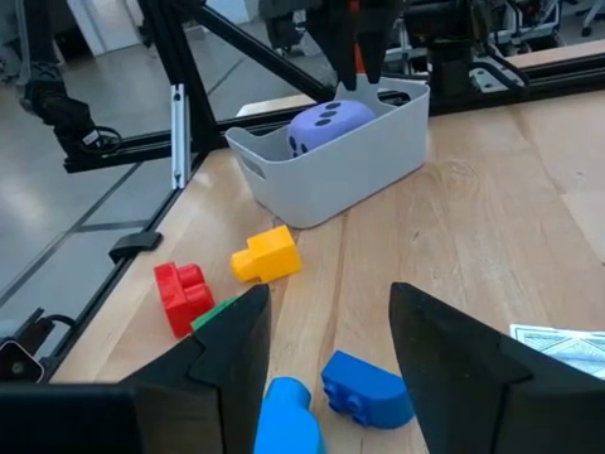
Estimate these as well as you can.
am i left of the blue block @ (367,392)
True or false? true
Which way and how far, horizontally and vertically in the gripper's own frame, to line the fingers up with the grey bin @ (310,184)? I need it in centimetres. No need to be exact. 1 centimetre right, then 4 centimetres down
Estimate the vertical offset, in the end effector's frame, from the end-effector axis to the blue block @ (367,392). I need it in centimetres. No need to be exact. 10 centimetres down
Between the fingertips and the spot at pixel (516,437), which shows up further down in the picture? the spot at pixel (516,437)
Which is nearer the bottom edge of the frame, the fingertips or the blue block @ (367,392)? the blue block @ (367,392)
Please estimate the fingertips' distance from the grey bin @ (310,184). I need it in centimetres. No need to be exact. approx. 28 centimetres
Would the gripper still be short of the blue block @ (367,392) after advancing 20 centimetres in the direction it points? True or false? false
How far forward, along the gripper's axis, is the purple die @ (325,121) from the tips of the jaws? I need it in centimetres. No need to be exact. approx. 31 centimetres
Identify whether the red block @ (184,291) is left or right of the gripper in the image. left
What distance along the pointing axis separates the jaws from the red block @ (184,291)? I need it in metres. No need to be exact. approx. 0.20 metres
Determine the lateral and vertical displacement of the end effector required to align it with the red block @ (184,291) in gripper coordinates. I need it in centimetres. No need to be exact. 10 centimetres left, then 11 centimetres down
